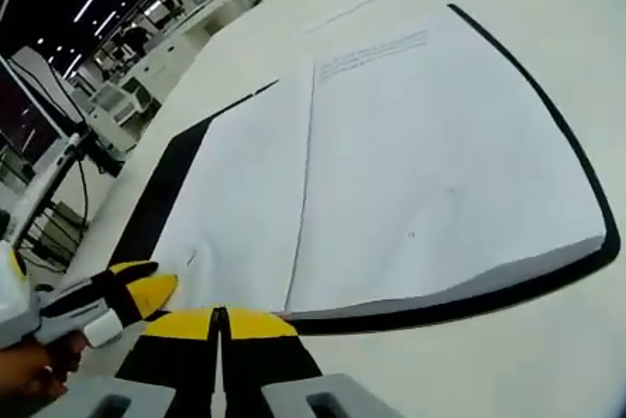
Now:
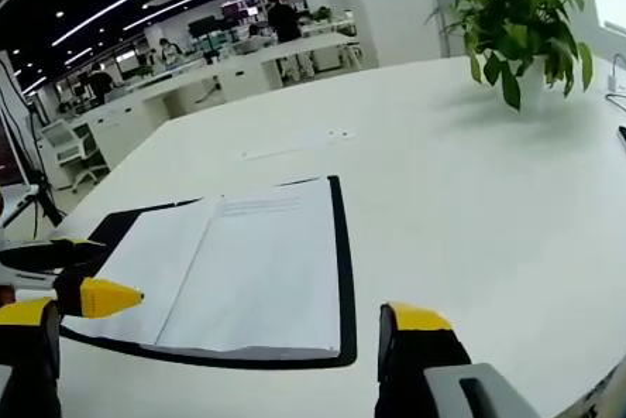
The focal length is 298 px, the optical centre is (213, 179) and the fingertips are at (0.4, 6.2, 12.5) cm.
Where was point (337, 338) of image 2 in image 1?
[600, 213]
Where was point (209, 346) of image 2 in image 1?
[402, 292]
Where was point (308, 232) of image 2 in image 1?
[465, 61]
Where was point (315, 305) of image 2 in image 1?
[550, 168]
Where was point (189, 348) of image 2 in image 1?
[362, 303]
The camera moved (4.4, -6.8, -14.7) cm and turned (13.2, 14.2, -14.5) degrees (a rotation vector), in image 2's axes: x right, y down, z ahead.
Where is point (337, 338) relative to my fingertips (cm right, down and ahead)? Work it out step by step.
Match in image 1: (600, 213)
Lens distortion: too large to triangulate
Depth ≈ 21.7 cm
Right of the camera ≈ 10.8 cm
Down from the camera ≈ 13.8 cm
Offset = (right, down, depth) - fingertips = (10.8, 13.8, 21.7) - (0.4, 6.2, 12.5) = (10.4, 7.6, 9.2) cm
Between the fingers? no
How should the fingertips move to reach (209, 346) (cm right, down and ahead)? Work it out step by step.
Match in image 1: (402, 292)
Lens distortion: too large to triangulate
Depth ≈ 25.7 cm
Right of the camera ≈ -0.4 cm
Down from the camera ≈ 16.1 cm
Offset = (right, down, depth) - fingertips = (-0.4, 16.1, 25.7) - (0.4, 6.2, 12.5) = (-0.8, 9.9, 13.2) cm
Between the fingers? no
